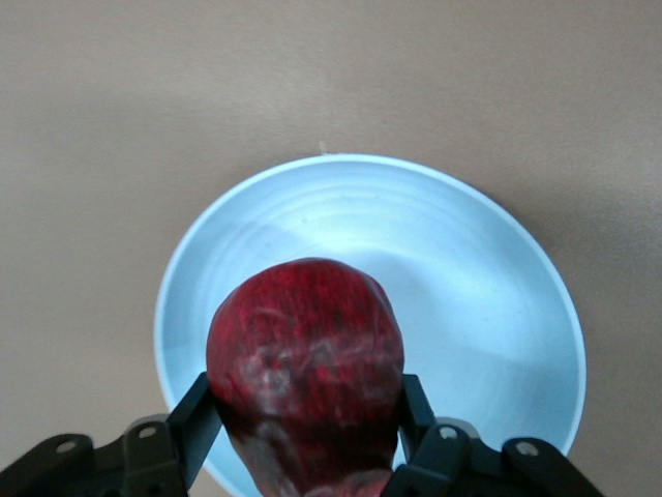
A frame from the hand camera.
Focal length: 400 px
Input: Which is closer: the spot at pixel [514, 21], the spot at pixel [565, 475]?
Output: The spot at pixel [565, 475].
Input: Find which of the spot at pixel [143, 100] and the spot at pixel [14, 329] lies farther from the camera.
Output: The spot at pixel [14, 329].
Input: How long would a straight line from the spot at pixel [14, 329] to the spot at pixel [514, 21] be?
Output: Approx. 0.328 meters.
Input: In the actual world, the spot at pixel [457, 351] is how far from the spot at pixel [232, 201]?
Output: Approx. 0.128 meters.
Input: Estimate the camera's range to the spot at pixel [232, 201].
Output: Approx. 0.185 meters.
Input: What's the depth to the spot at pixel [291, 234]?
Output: Approx. 0.194 meters.
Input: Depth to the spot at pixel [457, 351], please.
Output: Approx. 0.191 meters.
